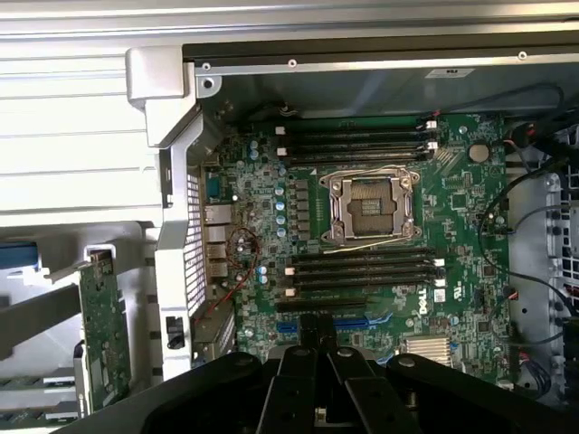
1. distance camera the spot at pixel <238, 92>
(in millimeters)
254mm
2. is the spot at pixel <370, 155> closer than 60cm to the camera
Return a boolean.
true
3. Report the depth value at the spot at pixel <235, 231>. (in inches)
14.1in
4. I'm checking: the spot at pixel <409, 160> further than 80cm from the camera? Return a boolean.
false
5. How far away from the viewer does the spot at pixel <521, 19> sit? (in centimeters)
36.5cm
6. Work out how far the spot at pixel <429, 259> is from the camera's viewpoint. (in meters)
0.355m
